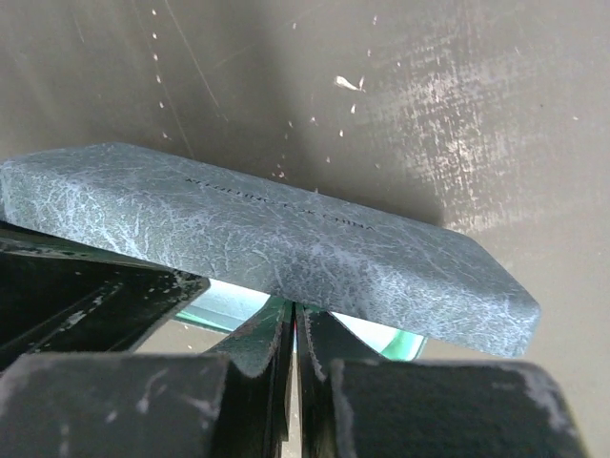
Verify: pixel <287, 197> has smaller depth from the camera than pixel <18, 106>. yep
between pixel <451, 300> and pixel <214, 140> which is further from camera pixel <214, 140>
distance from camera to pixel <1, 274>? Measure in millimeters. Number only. 103
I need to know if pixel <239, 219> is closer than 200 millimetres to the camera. yep
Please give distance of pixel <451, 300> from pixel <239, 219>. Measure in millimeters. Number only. 62
